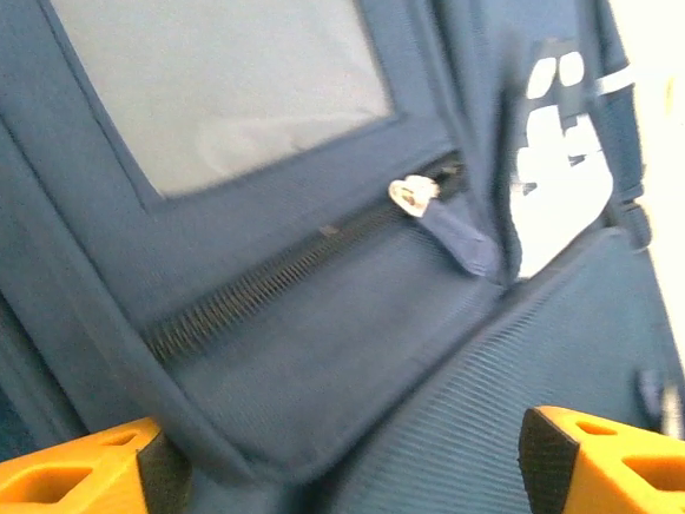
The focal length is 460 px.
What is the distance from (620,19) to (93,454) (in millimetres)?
536

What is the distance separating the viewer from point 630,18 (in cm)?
44.6

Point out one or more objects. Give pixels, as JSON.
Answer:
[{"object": "backpack", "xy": [329, 337]}]

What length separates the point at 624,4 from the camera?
440mm

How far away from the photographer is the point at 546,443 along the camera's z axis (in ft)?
0.266

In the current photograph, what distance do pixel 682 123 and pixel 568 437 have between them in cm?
52.6

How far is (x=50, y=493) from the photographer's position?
0.237ft

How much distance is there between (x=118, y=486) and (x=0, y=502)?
15mm

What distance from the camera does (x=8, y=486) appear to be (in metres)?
0.066

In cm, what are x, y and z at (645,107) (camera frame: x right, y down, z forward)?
(29.6, -14.5, 44.6)

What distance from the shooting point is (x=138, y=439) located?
0.260 ft

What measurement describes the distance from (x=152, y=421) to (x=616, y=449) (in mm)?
80

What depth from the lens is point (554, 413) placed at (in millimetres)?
85

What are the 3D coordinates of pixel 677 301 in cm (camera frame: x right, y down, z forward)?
(33.1, 4.4, 44.7)

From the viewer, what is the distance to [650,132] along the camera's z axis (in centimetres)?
44.6
